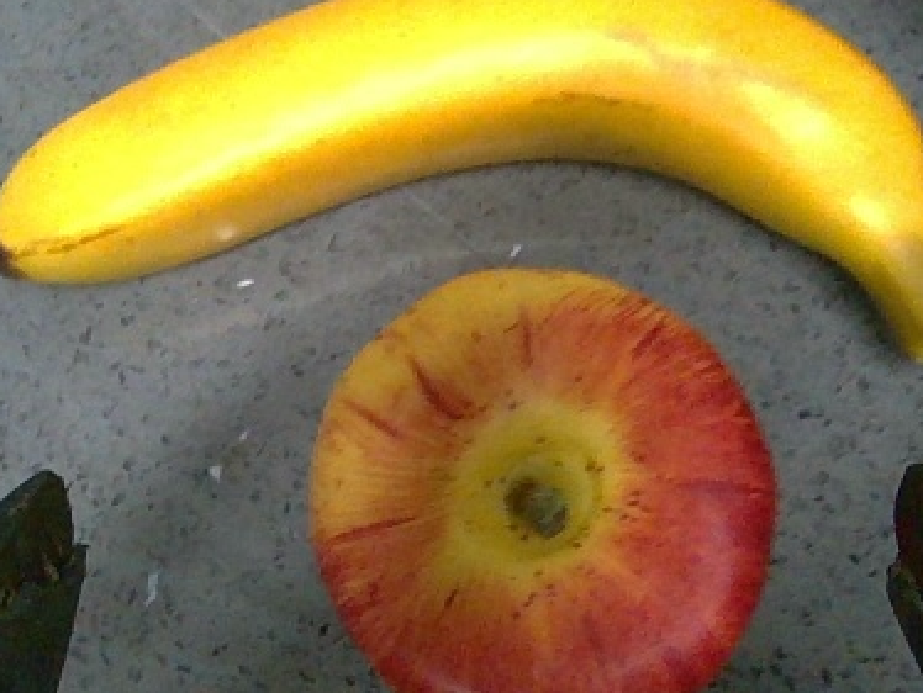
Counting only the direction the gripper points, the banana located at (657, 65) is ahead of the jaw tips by 100 millimeters.
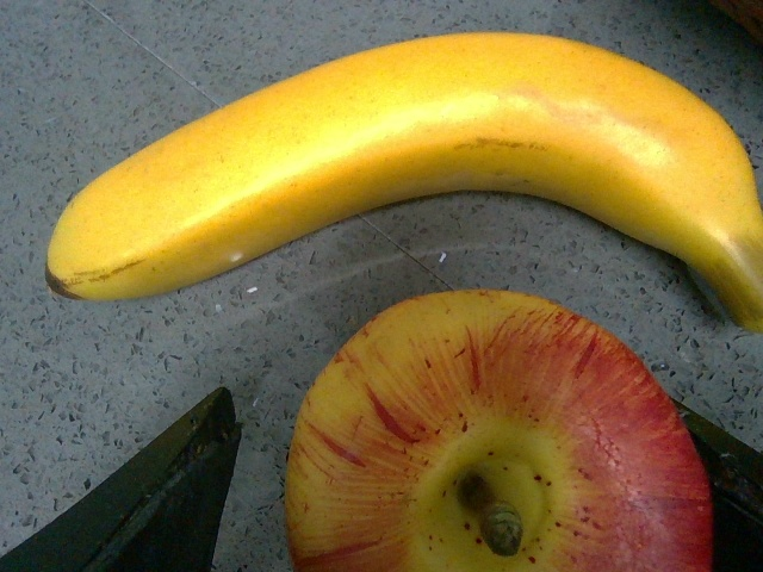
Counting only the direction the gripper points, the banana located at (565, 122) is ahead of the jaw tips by 40 millimeters.
